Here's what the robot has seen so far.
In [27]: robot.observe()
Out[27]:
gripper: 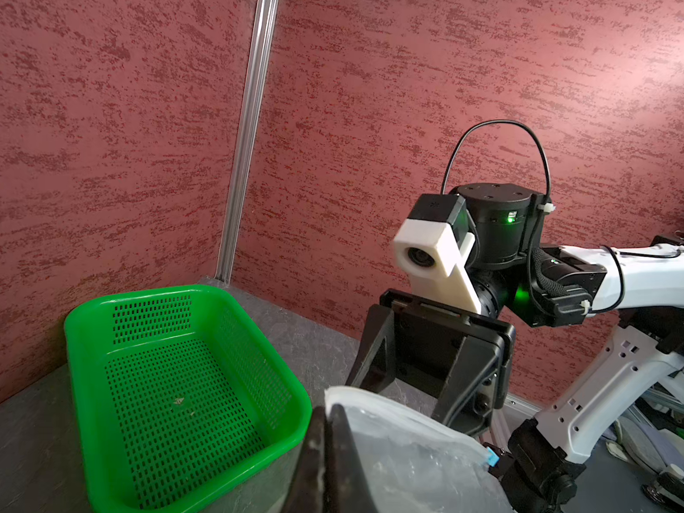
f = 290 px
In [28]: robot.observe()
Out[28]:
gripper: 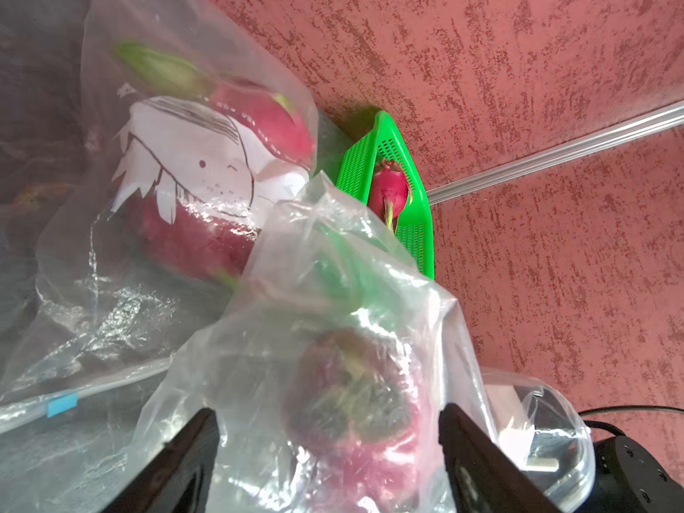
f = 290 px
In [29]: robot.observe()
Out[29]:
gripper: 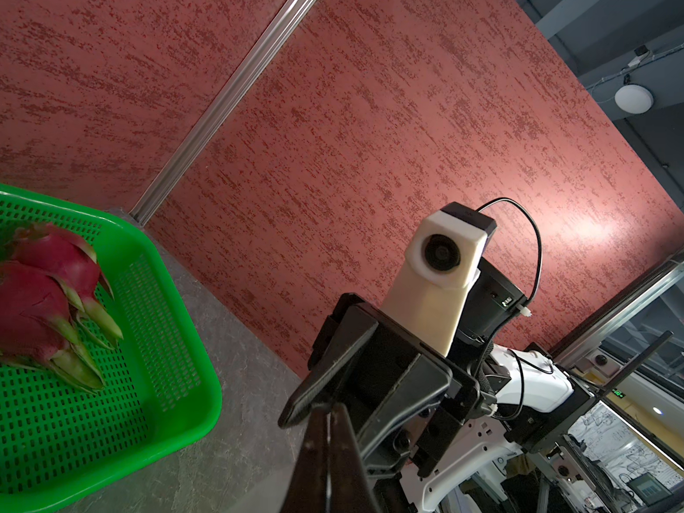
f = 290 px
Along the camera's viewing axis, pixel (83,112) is 41.0 cm out.
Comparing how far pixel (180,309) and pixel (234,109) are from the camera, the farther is pixel (234,109).
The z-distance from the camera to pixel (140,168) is 62.1 cm.
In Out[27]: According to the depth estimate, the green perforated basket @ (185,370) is 52.6 cm from the camera.
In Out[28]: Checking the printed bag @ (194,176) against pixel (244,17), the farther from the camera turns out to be pixel (244,17).
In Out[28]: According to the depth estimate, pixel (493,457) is 7.2 cm from the camera.
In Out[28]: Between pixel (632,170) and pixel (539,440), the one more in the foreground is pixel (539,440).
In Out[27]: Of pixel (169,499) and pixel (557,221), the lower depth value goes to pixel (169,499).
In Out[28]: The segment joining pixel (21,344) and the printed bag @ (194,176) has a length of 13.5 cm.
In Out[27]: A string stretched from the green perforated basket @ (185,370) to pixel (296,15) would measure 75.7 cm.
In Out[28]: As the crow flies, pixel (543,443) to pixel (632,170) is 80.4 cm.
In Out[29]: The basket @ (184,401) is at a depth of 40.5 cm.
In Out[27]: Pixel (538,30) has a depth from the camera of 59.4 cm.
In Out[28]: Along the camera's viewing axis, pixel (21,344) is 16.2 cm out.
